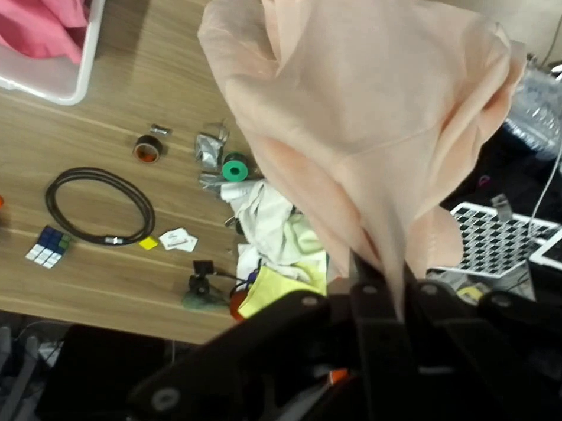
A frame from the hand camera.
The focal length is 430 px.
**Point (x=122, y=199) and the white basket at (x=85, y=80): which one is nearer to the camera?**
I'd say the white basket at (x=85, y=80).

